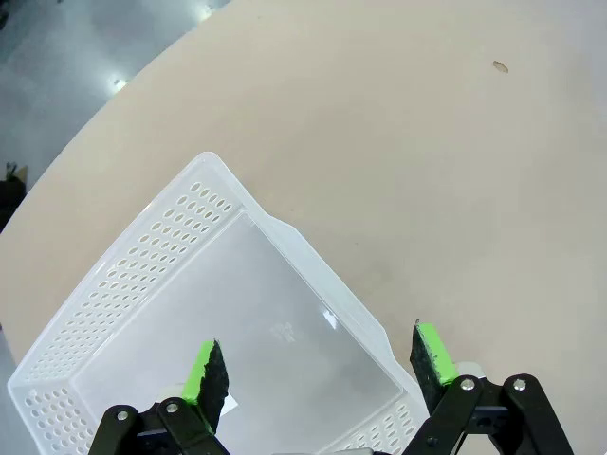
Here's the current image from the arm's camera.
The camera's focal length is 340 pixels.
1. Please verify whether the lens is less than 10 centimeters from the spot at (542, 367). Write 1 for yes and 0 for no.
0
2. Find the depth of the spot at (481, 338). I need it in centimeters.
21.5 centimeters
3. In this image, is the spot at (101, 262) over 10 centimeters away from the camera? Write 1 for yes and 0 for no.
1
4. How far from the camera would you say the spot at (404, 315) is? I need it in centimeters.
22.6 centimeters
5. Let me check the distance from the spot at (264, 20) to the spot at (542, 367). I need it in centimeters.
37.6 centimeters
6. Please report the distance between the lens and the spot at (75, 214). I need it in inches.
10.9 inches
